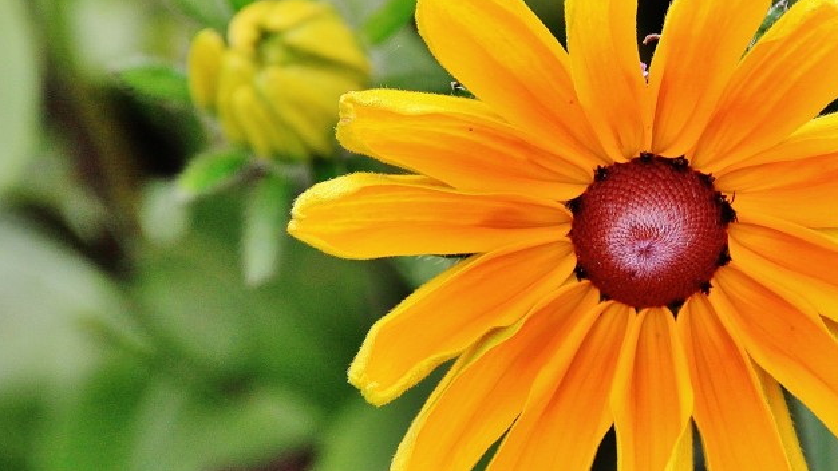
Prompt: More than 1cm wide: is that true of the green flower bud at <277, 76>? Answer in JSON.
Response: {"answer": true}

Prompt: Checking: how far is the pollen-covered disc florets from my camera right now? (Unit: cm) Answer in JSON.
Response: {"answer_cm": 22.8}

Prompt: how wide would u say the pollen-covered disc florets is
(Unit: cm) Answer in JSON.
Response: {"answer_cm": 1.6}

